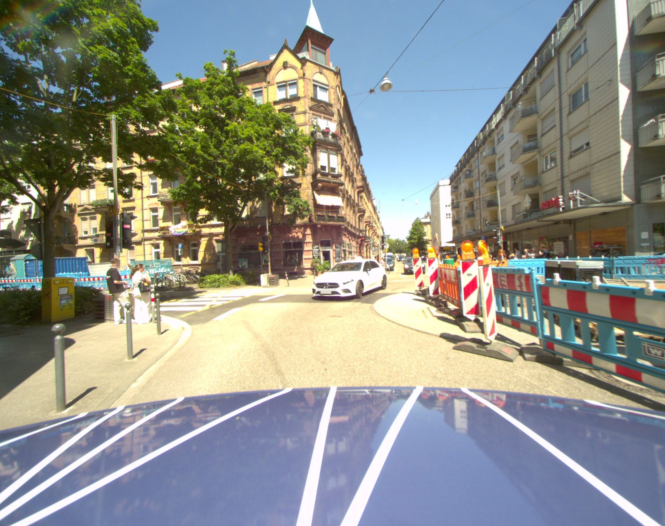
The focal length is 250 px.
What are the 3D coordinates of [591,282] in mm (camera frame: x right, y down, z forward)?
(5378, 409, 5256)

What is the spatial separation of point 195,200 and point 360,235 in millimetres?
23077

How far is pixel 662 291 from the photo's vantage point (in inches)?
297

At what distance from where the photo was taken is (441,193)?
204ft

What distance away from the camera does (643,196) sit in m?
12.1

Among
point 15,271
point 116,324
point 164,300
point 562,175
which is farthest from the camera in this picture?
point 15,271

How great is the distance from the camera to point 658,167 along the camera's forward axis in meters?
11.9

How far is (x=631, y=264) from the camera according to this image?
34.8 ft

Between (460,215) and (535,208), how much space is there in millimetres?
26237

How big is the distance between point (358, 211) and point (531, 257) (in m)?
22.2

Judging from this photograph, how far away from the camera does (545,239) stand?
2006 cm

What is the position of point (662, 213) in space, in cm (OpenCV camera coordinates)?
(1539, -231, 1172)

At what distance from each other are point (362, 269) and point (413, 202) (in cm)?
1142

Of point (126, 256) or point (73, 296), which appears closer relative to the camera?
point (73, 296)

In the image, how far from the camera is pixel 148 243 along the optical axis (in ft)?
85.2

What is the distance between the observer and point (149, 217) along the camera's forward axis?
84.8 feet

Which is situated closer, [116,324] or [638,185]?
[116,324]

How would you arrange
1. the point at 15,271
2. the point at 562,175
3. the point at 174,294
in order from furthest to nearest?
the point at 15,271, the point at 562,175, the point at 174,294

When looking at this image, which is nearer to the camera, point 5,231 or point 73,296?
point 73,296

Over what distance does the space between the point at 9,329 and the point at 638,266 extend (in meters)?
21.5

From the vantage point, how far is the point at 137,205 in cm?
2627

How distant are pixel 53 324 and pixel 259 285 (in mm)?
10801

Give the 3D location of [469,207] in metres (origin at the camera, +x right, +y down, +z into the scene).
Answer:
(20.83, -8.45, 38.34)
